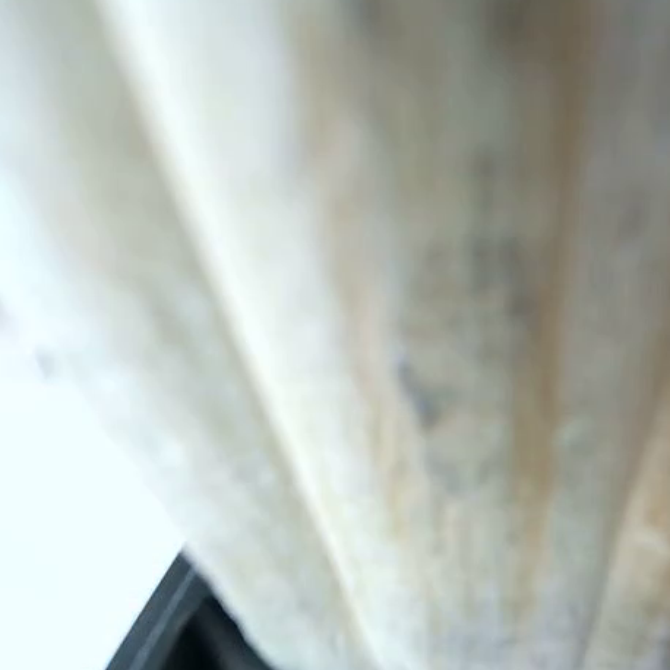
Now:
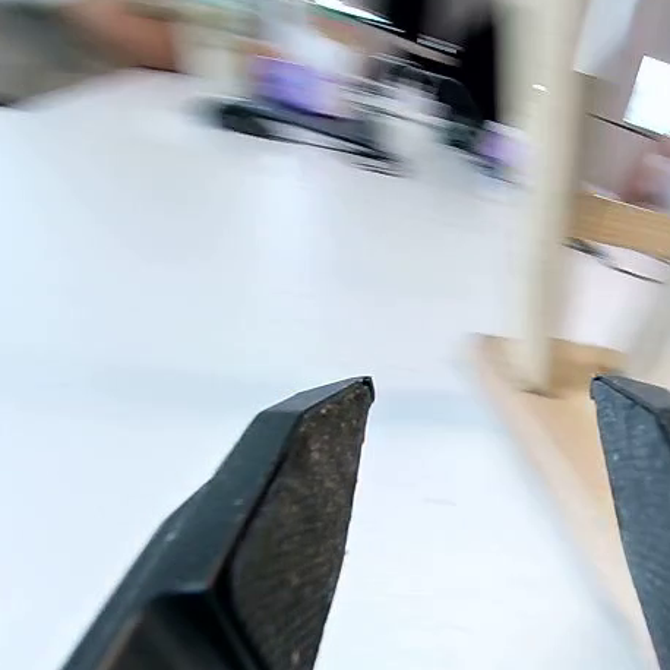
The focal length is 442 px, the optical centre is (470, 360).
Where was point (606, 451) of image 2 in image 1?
moved
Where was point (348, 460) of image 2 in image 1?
on the gripper
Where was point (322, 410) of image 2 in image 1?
on the gripper
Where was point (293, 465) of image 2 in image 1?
on the gripper
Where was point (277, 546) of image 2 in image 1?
on the gripper
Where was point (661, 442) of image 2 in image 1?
on the gripper
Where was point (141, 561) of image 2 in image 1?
on the gripper
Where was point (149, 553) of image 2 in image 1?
on the gripper
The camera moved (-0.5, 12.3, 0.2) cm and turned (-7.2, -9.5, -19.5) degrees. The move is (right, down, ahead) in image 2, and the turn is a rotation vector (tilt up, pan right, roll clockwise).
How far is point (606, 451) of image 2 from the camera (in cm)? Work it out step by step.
Match in image 1: it moved, so can't triangulate
Depth: about 9.4 cm
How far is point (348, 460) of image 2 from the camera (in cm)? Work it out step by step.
Match in image 1: it moves with the camera, so can't triangulate
Depth: about 8.8 cm
